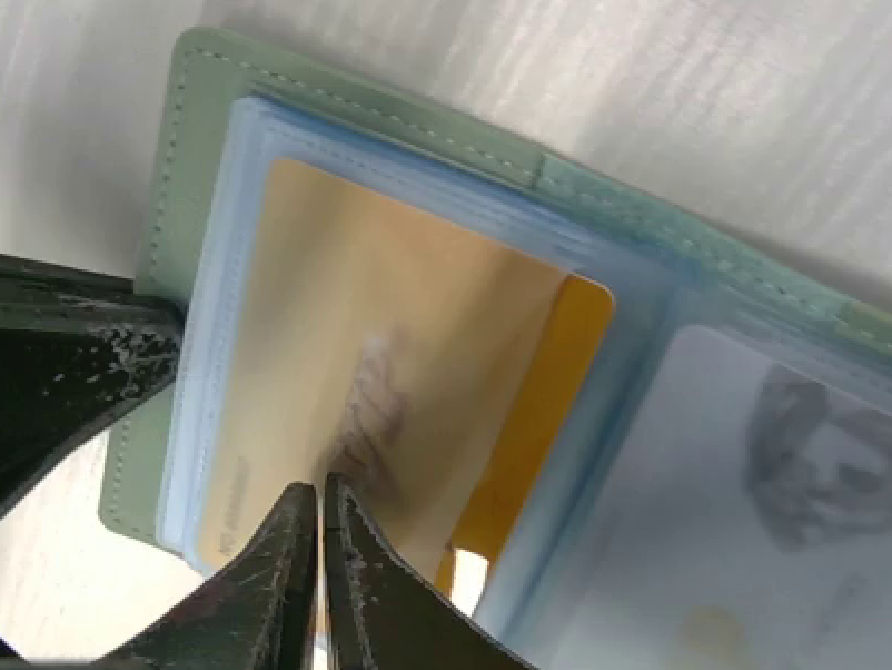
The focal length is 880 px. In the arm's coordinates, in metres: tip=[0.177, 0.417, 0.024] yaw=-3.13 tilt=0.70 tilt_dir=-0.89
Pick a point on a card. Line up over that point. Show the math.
Card: at (392, 328)
Where the gripper would land: (357, 469)
Gap right in the image ≈ 0.011 m
Gap up in the image ≈ 0.031 m
Image right, in the arm's axes = (cos(yaw), sin(yaw)) = (cos(-3.13), sin(-3.13)) = (-1.000, -0.012)
Image up, in the arm's axes = (-sin(yaw), cos(yaw)) = (0.012, -1.000)
Move = gap right × image right + gap up × image up = 0.011 × (-1.000, -0.012) + 0.031 × (0.012, -1.000) = (-0.011, -0.031) m
Goal = tip + move = (0.177, 0.417) + (-0.011, -0.031) = (0.166, 0.386) m
Length of the move = √((-0.011)² + (-0.031)²) = 0.033 m
Lined up to begin with (within 0.02 m)? 0.033 ≥ 0.02, so no
